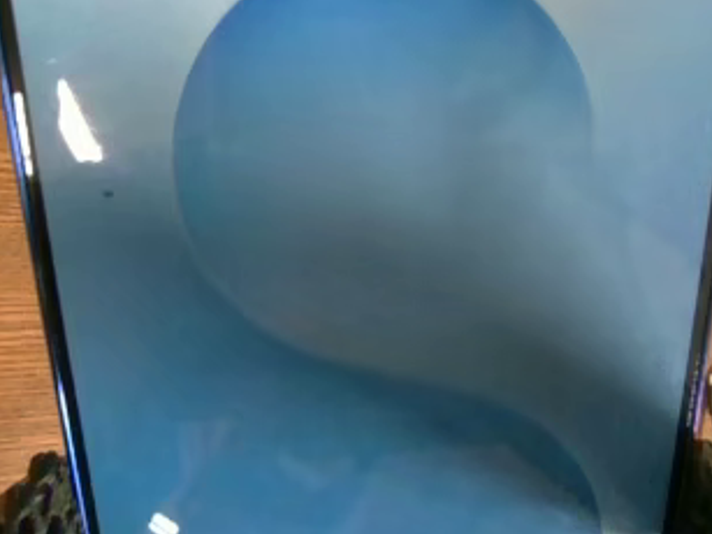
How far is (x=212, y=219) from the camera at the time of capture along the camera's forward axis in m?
0.079

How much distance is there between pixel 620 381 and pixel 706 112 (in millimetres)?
33

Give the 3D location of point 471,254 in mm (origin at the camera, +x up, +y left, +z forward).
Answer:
(1, -13, 83)

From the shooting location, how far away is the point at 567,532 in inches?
3.84

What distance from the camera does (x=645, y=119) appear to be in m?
0.078

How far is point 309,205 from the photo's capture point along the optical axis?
0.262 ft

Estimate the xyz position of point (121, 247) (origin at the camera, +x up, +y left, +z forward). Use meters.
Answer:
(0.002, 0.024, 0.080)

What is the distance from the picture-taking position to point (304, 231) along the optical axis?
0.081 meters

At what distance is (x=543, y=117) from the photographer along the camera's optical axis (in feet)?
0.254

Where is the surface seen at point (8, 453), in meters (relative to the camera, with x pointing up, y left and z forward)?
(-0.055, 0.102, 0.229)

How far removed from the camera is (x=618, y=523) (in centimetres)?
9.8

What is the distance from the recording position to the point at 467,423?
0.297ft

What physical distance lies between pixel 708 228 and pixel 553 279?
19mm

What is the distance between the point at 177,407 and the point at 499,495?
0.041 metres

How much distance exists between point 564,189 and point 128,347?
0.165 feet

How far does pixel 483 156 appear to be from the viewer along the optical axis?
3.11 inches

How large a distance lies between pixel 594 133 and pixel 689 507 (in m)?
0.046

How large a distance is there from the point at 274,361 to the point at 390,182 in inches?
0.94
